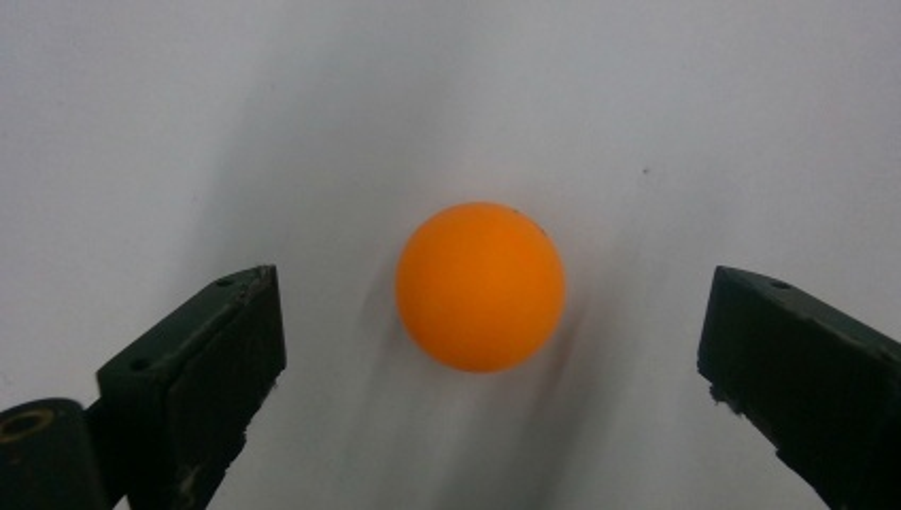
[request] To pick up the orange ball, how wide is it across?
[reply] 4.0 centimeters
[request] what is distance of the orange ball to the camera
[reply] 10.2 centimeters
